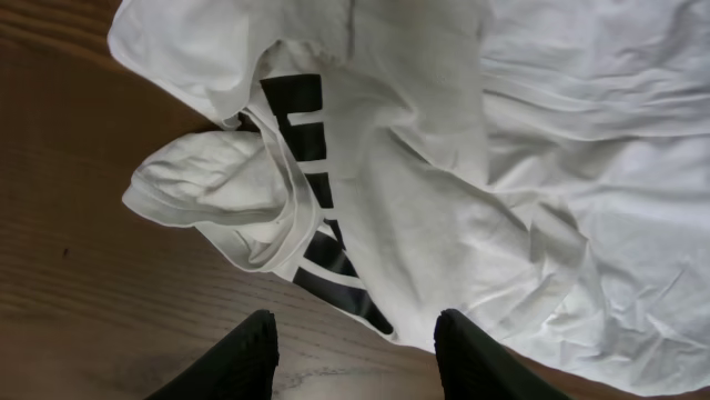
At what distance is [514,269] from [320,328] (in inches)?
6.15

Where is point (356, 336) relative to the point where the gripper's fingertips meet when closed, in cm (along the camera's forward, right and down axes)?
(17.7, 0.0, 6.8)

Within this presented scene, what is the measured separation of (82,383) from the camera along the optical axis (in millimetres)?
256

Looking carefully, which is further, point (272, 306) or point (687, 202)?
point (687, 202)

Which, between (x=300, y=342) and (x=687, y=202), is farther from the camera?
(x=687, y=202)

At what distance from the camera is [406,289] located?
0.869ft

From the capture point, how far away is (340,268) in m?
0.258

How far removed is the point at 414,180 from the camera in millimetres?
269

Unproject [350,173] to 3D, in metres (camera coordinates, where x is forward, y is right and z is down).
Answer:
(0.263, -0.006, -0.020)

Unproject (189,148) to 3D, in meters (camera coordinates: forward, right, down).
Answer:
(0.242, -0.114, -0.035)

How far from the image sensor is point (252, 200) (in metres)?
0.246

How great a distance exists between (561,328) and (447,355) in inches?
9.97

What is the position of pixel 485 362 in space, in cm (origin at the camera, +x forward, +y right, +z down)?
(6.4, 2.3, 2.9)

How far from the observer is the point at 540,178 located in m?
0.280

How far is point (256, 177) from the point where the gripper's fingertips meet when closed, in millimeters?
172

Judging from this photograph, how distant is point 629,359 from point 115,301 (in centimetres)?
40.2

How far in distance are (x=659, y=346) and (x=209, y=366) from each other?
0.369m

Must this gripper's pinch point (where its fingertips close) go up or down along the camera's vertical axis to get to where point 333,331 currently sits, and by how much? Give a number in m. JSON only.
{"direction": "down", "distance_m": 0.064}

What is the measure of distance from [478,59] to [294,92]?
141 millimetres

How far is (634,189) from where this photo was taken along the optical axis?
0.286 metres

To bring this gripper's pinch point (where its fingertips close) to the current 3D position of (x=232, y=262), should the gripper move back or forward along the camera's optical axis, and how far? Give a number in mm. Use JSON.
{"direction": "forward", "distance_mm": 154}

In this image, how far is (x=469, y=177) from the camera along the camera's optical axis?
0.894 feet

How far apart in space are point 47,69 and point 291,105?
0.171 m

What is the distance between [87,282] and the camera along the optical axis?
0.255 metres
